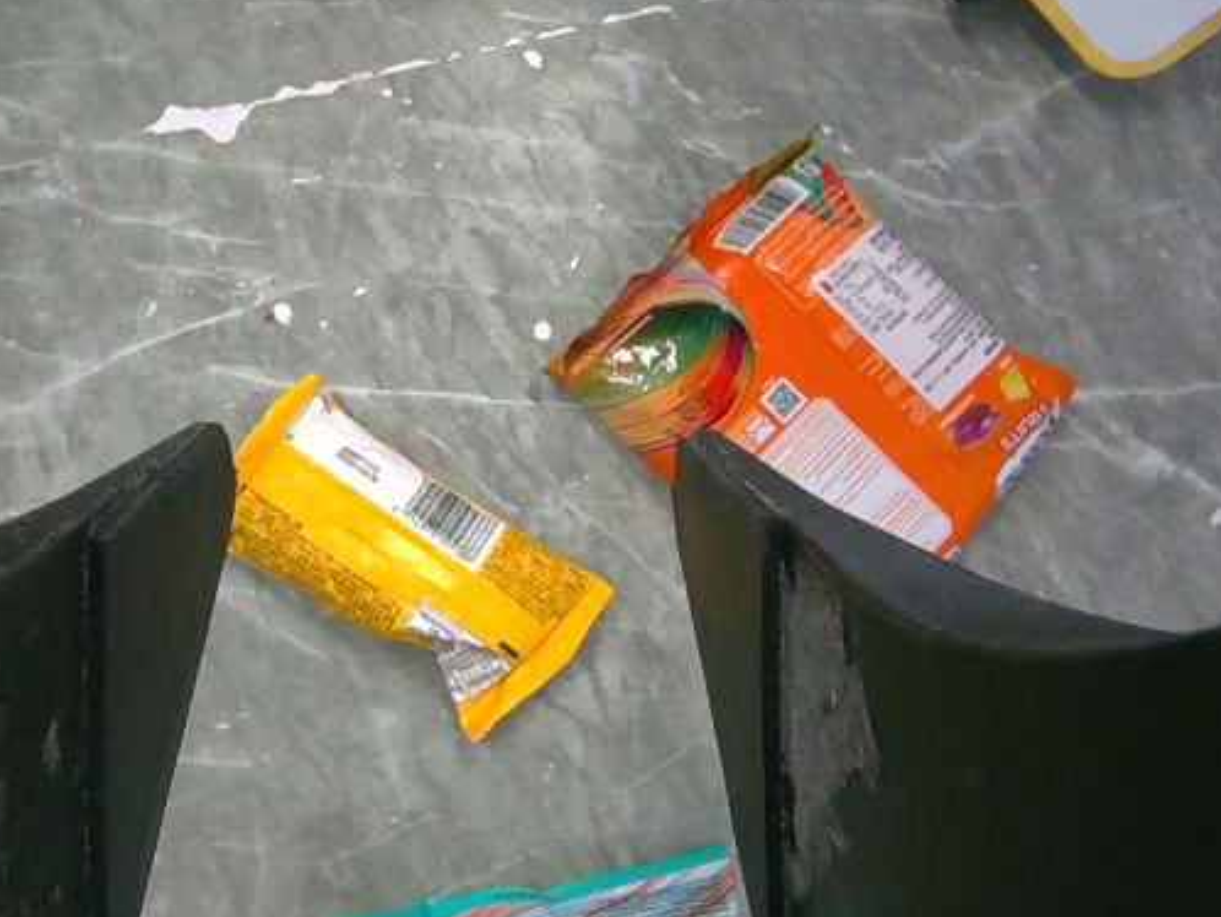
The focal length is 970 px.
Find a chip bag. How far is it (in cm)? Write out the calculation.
Location: (790, 329)
Endpoints: (673, 248), (974, 526)
Apparent size = sqrt((974 - 673)**2 + (526 - 248)**2) = 410 px
True size ~ 13.7 cm
Depth = focal length * true size / apparent size = 970 * 13.7 / 410 = 32.4 cm
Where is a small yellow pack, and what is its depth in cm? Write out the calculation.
Location: (342, 518)
Endpoints: (251, 436), (554, 673)
Apparent size = sqrt((554 - 251)**2 + (673 - 436)**2) = 385 px
True size ~ 12.6 cm
Depth = focal length * true size / apparent size = 970 * 12.6 / 385 = 31.7 cm
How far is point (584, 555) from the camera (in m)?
0.337
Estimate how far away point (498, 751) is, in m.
0.318
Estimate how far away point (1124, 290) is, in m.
0.382
